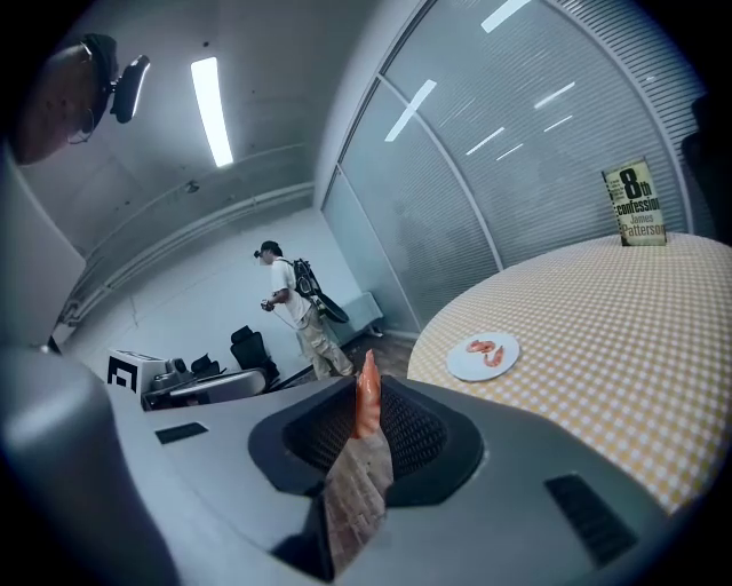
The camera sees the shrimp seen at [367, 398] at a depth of 0.10 metres.
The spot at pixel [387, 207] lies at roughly 1.53 metres from the camera.
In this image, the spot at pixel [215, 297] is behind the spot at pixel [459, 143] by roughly 1.42 metres.
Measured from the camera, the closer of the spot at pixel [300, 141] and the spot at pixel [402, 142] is the spot at pixel [402, 142].
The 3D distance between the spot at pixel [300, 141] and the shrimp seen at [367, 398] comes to 3.32 metres.
